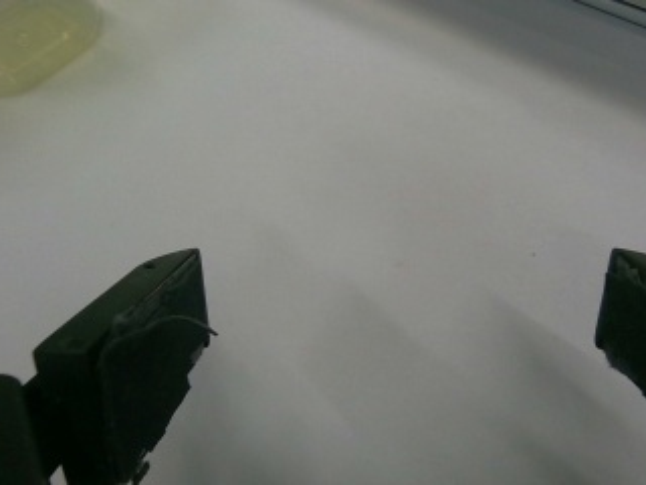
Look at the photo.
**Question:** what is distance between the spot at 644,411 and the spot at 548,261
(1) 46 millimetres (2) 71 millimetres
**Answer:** 1

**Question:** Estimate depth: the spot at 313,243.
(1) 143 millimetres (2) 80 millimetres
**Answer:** 1

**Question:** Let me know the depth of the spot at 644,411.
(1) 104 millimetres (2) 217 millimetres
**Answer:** 1

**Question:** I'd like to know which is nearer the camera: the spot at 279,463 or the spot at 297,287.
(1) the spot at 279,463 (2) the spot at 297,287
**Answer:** 1

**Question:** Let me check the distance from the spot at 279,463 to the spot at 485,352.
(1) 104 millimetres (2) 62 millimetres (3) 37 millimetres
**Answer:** 2

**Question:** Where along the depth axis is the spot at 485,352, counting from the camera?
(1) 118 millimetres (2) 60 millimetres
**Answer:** 1

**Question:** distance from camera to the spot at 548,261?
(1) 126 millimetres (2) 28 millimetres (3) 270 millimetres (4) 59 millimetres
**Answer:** 1

